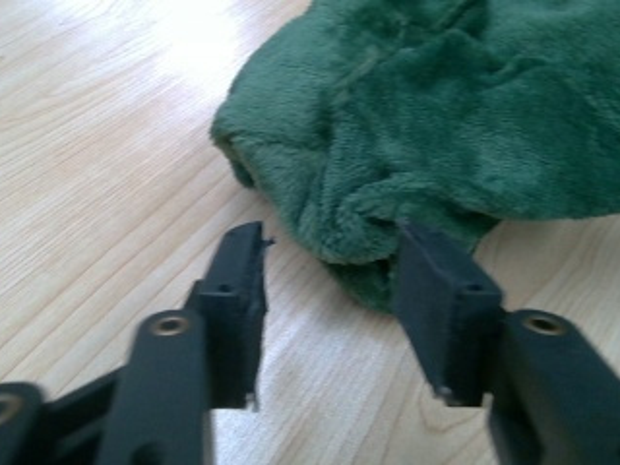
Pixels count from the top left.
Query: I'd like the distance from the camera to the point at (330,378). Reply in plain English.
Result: The point at (330,378) has a depth from the camera of 14.0 cm.
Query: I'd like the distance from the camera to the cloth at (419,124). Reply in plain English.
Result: The cloth at (419,124) has a depth from the camera of 12.8 cm.
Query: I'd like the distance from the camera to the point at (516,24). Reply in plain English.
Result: The point at (516,24) has a depth from the camera of 14.8 cm.
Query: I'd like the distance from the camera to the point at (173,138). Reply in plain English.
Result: The point at (173,138) has a depth from the camera of 19.4 cm.
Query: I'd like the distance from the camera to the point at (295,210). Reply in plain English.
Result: The point at (295,210) has a depth from the camera of 11.6 cm.
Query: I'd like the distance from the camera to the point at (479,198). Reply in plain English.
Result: The point at (479,198) has a depth from the camera of 11.8 cm.
